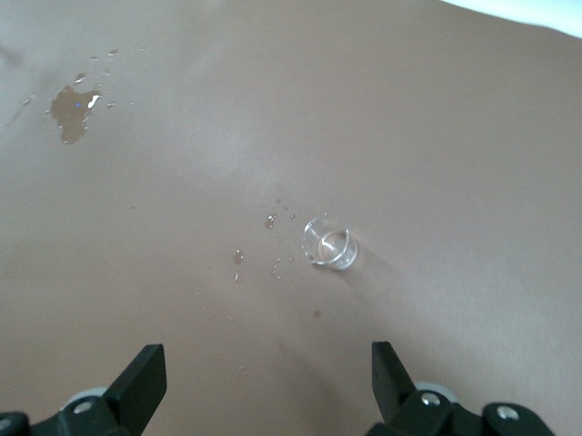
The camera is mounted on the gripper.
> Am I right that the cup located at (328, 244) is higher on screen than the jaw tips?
yes
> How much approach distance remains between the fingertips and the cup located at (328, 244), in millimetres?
253 mm
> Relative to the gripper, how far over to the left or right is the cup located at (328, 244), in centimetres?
right by 5.5 cm
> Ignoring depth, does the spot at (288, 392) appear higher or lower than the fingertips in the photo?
lower
